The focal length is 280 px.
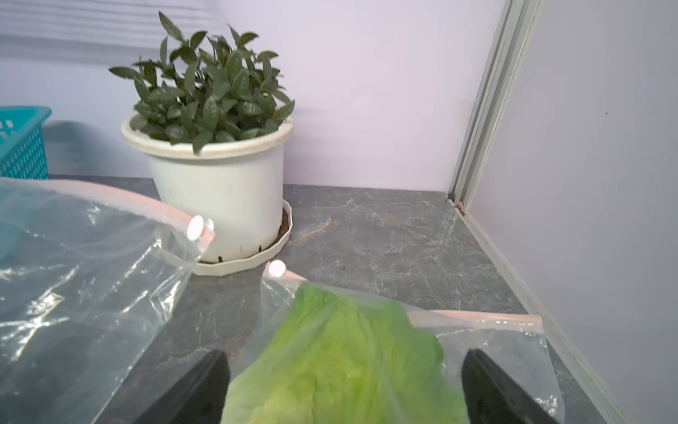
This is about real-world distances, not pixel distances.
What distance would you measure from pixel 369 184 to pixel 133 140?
376 millimetres

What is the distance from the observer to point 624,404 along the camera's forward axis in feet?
0.82

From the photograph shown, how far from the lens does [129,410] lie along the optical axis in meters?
0.20

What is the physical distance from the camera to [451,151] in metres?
0.51

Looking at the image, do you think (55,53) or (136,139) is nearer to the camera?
(136,139)

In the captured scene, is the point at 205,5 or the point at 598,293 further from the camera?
the point at 205,5

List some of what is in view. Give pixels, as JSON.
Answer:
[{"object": "bagged green leaves", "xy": [343, 376]}, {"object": "white slider", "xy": [276, 269]}]

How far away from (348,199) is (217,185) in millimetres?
249

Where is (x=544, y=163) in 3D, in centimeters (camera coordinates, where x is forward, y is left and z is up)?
(37.9, -28.6, 6.2)

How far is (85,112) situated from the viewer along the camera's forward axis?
0.44 m

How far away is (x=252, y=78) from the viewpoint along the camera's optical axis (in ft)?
0.89

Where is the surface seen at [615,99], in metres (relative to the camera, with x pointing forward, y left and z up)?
(0.295, -0.302, 0.115)

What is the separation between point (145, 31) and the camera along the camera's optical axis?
40.0 centimetres

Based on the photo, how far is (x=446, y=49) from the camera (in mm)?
422

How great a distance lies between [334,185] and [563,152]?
0.35 metres

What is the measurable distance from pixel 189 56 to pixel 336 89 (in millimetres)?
229

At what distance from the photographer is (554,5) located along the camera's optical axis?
0.36 m

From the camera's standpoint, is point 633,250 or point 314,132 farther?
point 314,132
